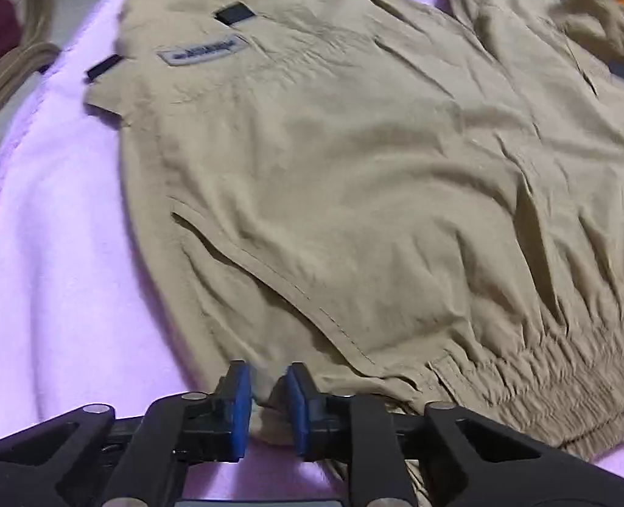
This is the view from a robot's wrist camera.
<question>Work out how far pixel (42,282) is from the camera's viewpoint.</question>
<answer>The camera is 17.6 cm from pixel (42,282).</answer>
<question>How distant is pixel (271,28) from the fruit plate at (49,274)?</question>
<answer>I can't spot any fruit plate.</answer>
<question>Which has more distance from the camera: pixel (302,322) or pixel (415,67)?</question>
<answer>The farther one is pixel (415,67).</answer>
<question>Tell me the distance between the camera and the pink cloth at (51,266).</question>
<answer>18.2 cm from the camera.</answer>
